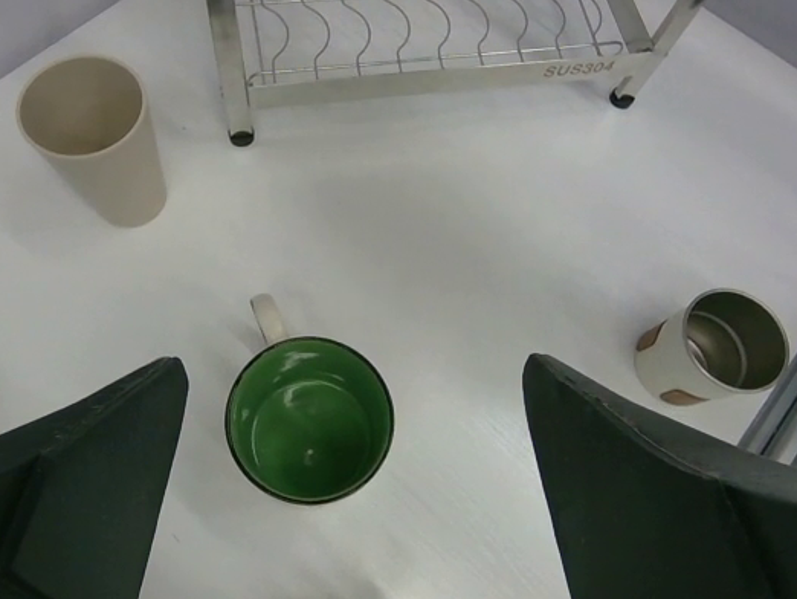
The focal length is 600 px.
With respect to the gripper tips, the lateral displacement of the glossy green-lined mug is 3.4 centimeters to the left.
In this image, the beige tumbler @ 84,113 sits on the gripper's left.
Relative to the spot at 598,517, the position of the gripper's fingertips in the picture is higher.
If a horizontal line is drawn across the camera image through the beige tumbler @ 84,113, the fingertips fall below it.
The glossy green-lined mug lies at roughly 46.0 centimeters from the camera.
